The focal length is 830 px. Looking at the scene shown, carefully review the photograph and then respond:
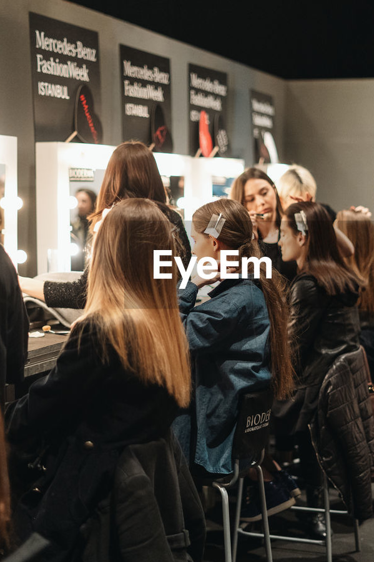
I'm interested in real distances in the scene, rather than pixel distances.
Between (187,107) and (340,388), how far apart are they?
2701mm

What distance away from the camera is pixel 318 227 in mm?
3101

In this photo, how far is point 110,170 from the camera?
9.54ft

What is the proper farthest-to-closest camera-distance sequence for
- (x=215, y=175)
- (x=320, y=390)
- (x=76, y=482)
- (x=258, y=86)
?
(x=258, y=86), (x=215, y=175), (x=320, y=390), (x=76, y=482)

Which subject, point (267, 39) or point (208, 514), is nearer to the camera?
point (208, 514)

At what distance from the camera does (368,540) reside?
342 centimetres

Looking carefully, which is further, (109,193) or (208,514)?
(208,514)

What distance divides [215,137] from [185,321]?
321 cm

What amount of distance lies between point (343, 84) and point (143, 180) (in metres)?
4.14

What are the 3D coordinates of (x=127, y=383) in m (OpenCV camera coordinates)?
(-0.12, 0.21, 1.75)

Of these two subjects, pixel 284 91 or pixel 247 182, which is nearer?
pixel 247 182

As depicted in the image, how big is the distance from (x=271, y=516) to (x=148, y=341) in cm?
212

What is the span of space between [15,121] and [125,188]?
0.89 m

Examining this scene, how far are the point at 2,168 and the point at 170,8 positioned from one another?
293 cm

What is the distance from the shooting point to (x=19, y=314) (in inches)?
81.6

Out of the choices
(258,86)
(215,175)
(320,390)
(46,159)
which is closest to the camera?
(320,390)

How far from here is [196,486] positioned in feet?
9.13

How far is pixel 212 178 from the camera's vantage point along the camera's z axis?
5.00 metres

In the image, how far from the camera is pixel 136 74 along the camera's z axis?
4.42 meters

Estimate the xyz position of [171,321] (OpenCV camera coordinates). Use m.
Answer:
(-0.03, 0.09, 1.86)

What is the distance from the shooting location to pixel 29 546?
1.09 m

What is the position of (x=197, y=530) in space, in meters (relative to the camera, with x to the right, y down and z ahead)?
(0.03, 0.60, 2.01)

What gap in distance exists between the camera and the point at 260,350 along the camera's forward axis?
2.40 metres
